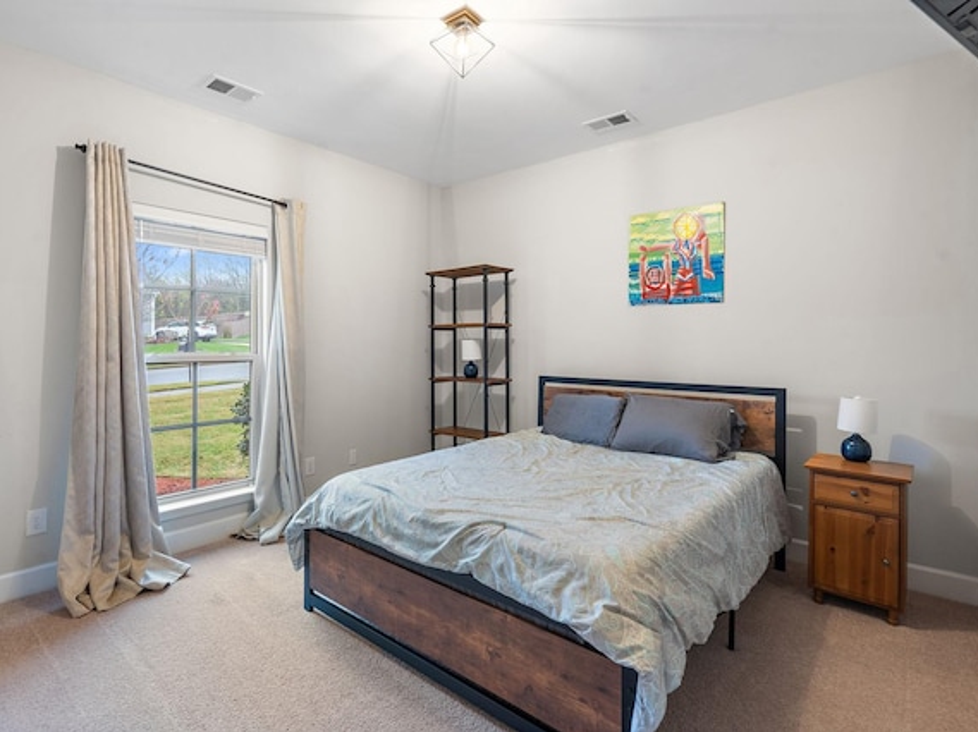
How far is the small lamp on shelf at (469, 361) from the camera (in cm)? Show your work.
Endpoints: (471, 339), (471, 379)
Physical span ≈ 31.7 cm
Span in the image = 379 − 339 = 40 px
Focal length ≈ 530 px
Depth = focal length × physical span / span in the image = 530 × 31.7 / 40 = 420.0 cm
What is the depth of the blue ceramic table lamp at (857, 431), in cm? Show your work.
Endpoints: (859, 396), (852, 462)
Physical span ≈ 31.9 cm
Span in the image = √((859 − 852)² + (462 − 396)²) = 66 px
Depth = focal length × physical span / span in the image = 530 × 31.9 / 66 = 256.2 cm
